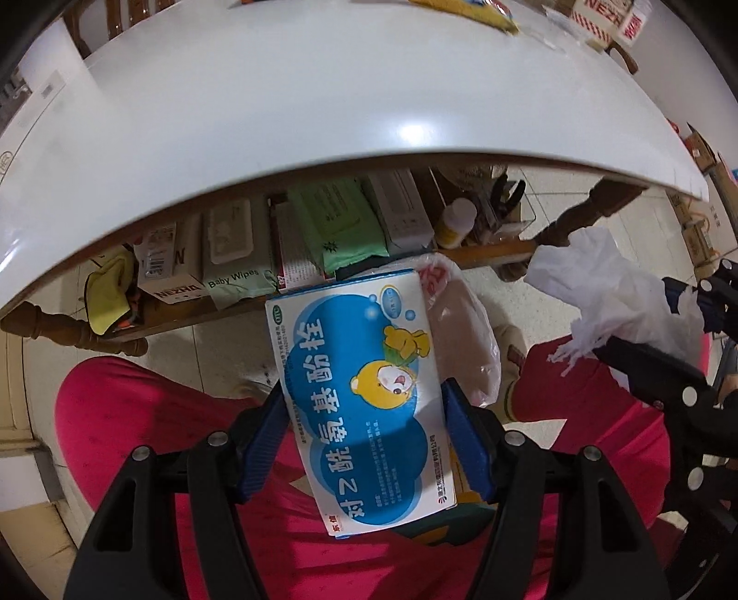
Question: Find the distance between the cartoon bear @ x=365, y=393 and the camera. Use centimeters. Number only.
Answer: 10.2

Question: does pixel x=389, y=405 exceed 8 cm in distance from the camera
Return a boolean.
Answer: True

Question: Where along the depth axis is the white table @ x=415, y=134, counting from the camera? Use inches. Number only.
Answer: 3.0

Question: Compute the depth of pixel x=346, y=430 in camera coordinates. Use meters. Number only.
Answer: 0.100

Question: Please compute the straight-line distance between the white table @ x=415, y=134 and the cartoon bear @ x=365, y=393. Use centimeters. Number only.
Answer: 9.2

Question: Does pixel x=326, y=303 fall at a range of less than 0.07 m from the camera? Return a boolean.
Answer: False

